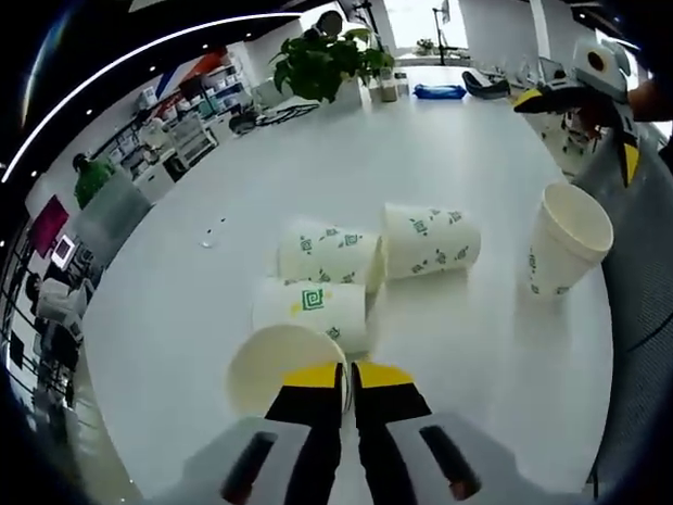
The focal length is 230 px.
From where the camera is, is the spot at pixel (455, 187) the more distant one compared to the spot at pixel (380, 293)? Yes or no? yes
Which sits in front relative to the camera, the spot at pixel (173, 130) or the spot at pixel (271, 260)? Should be the spot at pixel (271, 260).
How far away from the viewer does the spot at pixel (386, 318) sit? The camera is 0.196 meters from the spot at pixel (386, 318).
